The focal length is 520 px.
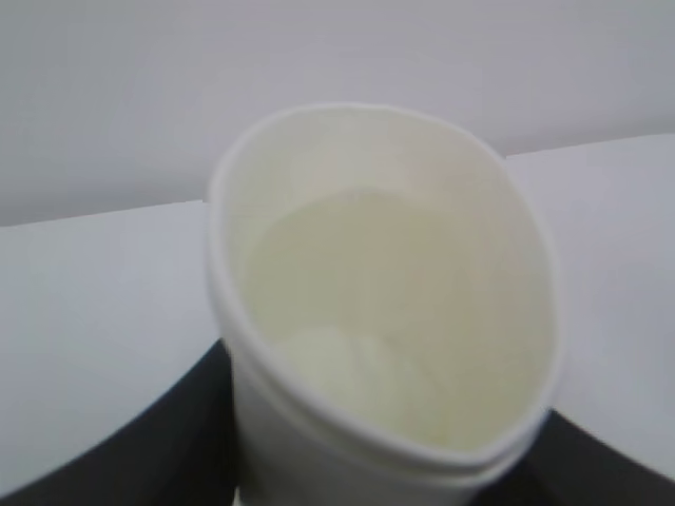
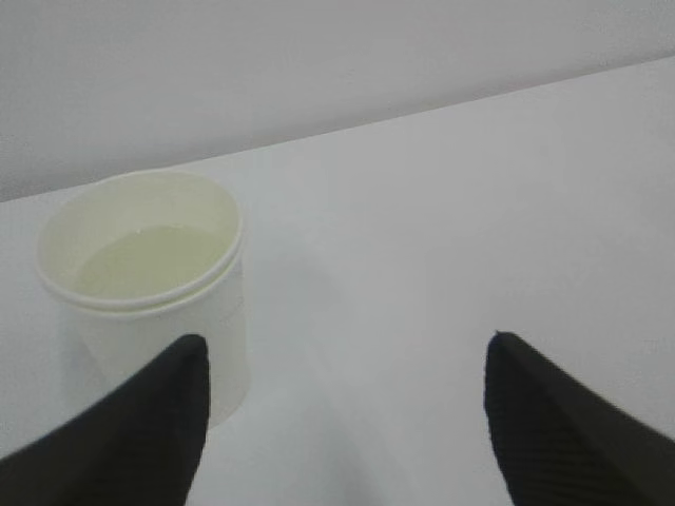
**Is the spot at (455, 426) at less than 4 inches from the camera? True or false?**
False.

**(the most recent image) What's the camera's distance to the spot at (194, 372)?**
4.3 inches.

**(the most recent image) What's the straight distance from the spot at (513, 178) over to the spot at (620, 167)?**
3.3 inches.

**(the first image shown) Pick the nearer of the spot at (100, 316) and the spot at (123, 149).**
The spot at (100, 316).

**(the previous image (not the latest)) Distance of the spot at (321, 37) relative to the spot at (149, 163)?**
4.5 inches.

